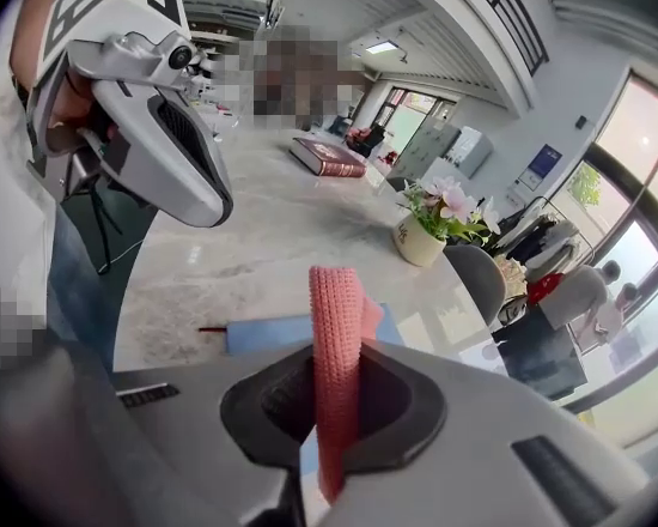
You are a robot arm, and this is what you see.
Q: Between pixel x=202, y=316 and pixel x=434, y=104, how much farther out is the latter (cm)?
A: approximately 274.4 centimeters
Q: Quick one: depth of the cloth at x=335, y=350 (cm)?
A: approximately 7.6 centimeters
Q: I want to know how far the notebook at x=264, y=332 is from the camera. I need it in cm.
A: approximately 17.6 centimeters
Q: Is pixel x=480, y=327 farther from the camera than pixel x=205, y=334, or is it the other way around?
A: pixel x=480, y=327
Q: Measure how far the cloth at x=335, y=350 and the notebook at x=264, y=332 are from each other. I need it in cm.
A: approximately 12.4 centimeters
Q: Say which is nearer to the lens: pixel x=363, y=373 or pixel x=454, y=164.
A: pixel x=363, y=373
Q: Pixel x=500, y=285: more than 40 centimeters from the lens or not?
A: yes
